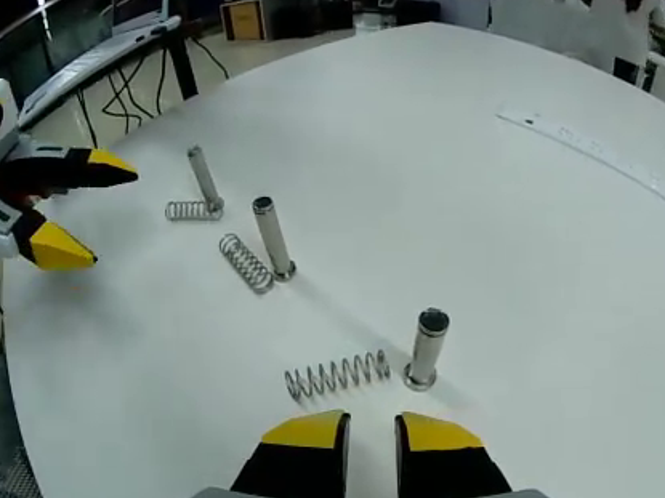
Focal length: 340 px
Give me the depth of point 463,60.
approx. 0.54 metres
How far off is point 148,349 from whoever took this picture?
approx. 0.19 metres
How long would a straight line from point 475,257 to point 148,349 be?
approx. 0.22 metres
Who's farther from the camera here, point 300,327 or point 459,391?
point 300,327
